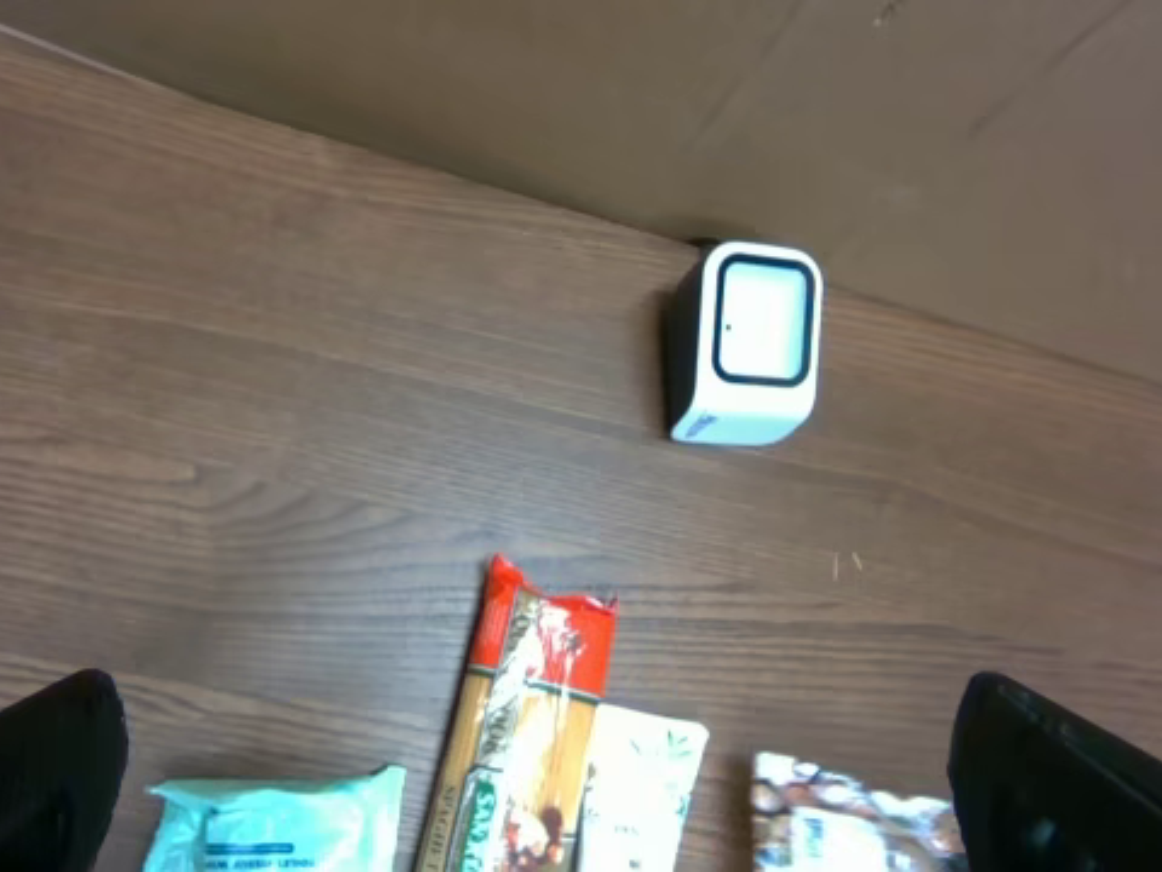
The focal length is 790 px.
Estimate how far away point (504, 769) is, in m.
0.438
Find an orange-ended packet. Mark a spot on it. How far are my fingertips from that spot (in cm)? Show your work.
Where the fingertips would meet: pixel (521, 717), depth ≈ 9.5 cm
Orange-ended packet: pixel (504, 815), depth ≈ 43.0 cm
Ahead = object depth - fingertip depth = 43.0 - 9.5 = 33.5 cm
Right of the fingertips ≈ -1.2 cm
Down from the fingertips ≈ 17.3 cm
Straight-line distance = sqrt(ahead^2 + right^2 + down^2) = sqrt(33.5^2 + (-1.2)^2 + 17.3^2) = 37.7 cm
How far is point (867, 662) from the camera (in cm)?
55.3
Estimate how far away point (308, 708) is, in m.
0.453
